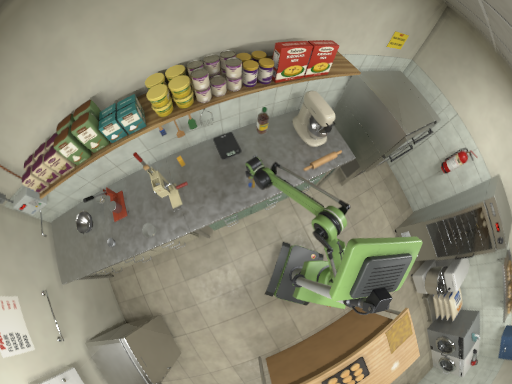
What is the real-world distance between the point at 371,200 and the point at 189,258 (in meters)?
2.492

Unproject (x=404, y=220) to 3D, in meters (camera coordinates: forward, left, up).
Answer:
(2.329, -2.266, -0.435)

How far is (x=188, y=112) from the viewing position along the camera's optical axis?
2.664ft

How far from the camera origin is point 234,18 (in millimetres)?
668

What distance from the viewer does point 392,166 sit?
254.0 centimetres

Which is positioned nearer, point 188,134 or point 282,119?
point 188,134

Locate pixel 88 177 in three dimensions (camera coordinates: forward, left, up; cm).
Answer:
(110.9, 130.4, 11.3)

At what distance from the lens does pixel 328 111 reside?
1.259 meters

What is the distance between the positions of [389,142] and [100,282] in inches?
135.52

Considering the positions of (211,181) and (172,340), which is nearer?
(211,181)

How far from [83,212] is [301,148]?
6.357 feet

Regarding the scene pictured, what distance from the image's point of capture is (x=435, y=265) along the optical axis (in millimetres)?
1841

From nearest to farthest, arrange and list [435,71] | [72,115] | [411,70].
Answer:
[72,115]
[435,71]
[411,70]

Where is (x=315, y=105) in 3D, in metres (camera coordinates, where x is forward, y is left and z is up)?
(1.279, -0.437, 0.635)

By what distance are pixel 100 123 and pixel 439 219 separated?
2881mm

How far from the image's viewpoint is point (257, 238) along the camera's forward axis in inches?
84.79

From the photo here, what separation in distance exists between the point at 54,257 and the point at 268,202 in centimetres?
233.3

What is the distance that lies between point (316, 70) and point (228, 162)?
2.972ft

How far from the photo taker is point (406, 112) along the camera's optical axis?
4.210 ft

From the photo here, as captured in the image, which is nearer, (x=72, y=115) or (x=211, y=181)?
(x=72, y=115)

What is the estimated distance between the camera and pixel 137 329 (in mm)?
1206

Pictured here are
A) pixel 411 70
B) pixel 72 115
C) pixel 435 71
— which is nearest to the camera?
pixel 72 115

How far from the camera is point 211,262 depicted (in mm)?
2034
